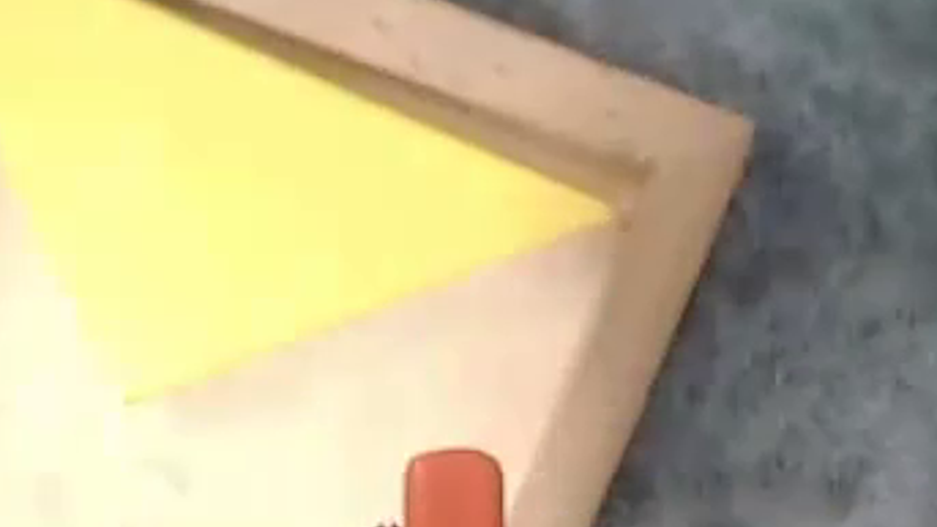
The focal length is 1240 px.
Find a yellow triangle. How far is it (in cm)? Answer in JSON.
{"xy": [228, 195], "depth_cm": 15.7}
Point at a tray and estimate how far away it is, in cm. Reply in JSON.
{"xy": [665, 167], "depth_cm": 15.3}
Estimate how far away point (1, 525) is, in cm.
17.8
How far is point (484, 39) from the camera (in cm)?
15.1
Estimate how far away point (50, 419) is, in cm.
17.3
